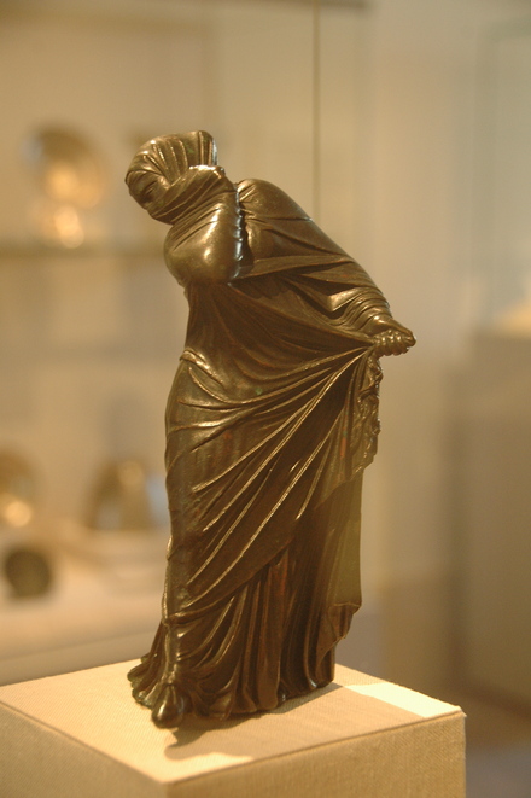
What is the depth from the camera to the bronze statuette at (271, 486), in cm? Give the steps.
Opposite edges: (295, 202), (224, 719)
Physical size across the view ~ 18.8 cm
Apparent size = sqrt((295 - 224)**2 + (719 - 202)**2) = 522 px
Focal length ~ 1720 px
Depth = focal length * physical size / apparent size = 1720 * 18.8 / 522 = 61.9 cm
